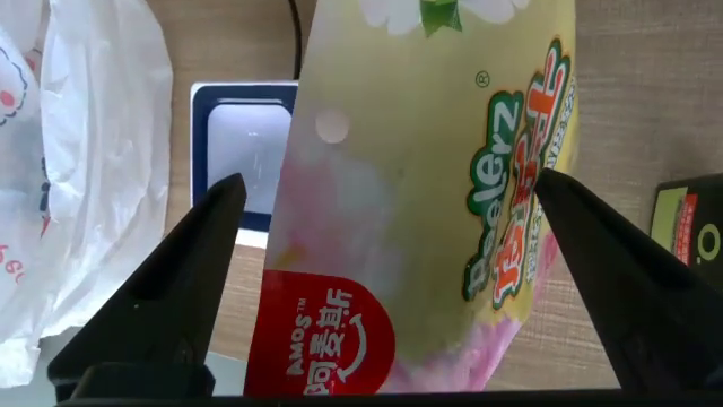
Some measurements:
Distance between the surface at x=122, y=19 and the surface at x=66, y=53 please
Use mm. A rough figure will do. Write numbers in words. Forty-nine millimetres
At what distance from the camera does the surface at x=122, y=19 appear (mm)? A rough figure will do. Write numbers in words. Two hundred seventy-four millimetres
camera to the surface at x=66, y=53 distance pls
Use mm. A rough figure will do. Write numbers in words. Two hundred forty-nine millimetres
